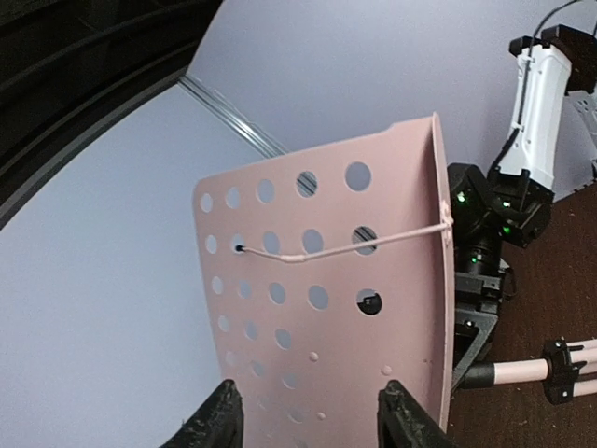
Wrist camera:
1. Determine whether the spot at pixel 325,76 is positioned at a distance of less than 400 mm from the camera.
no
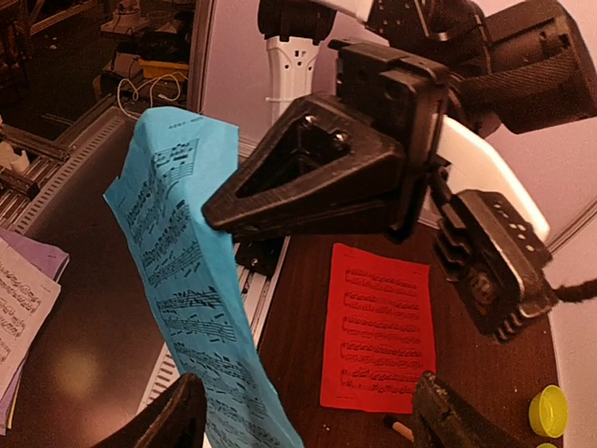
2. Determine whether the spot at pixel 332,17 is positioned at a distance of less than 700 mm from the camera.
yes
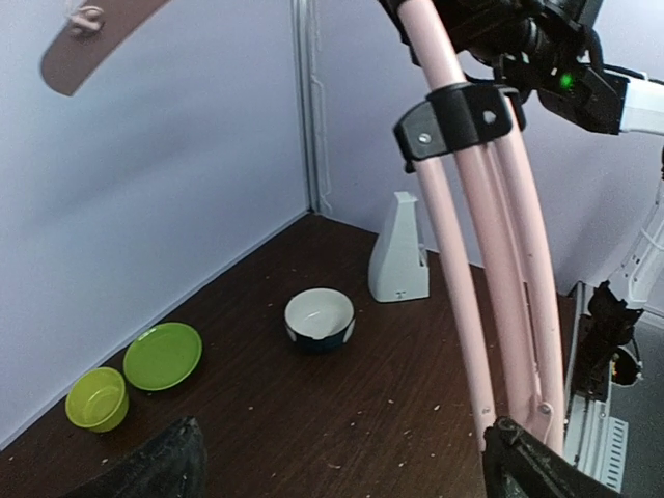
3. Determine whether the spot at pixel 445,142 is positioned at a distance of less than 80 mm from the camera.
no
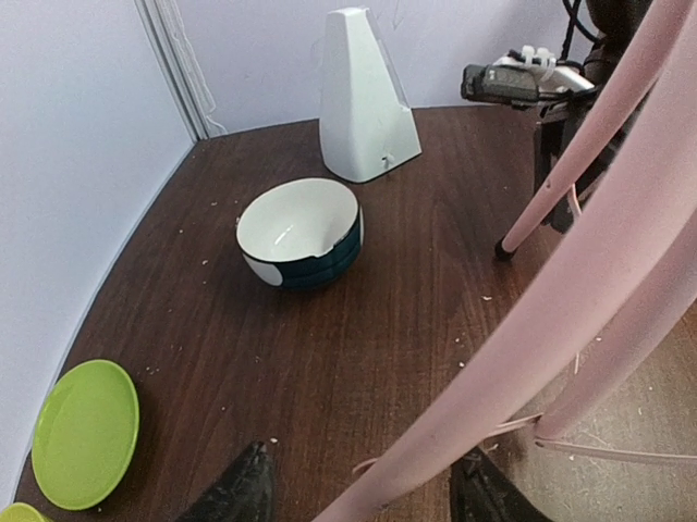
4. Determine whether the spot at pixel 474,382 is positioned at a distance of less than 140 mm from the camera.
yes
